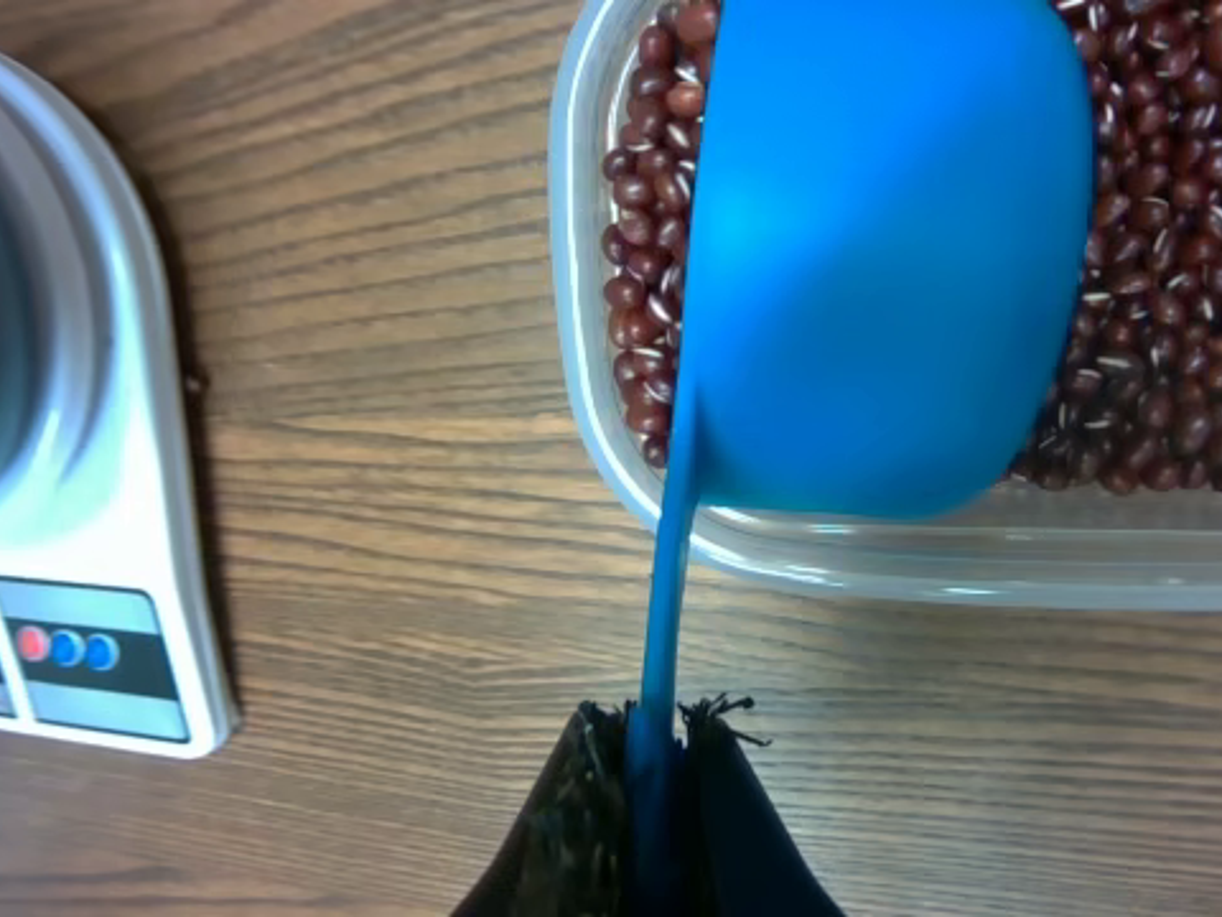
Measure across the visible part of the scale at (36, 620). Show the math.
Physical span ≈ 20.9 cm
Opposite edges: (52, 87), (52, 737)
Span in the image = 737 - 87 = 650 px
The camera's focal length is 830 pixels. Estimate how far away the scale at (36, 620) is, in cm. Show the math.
Distance from the camera = focal length * physical span / span in the image = 830 * 20.9 / 650 = 26.7 cm
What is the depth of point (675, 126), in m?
0.138
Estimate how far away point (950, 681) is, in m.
0.212
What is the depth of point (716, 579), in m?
0.223
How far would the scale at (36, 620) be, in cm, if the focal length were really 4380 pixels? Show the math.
Distance from the camera = focal length * physical span / span in the image = 4380 * 20.9 / 650 = 140.8 cm
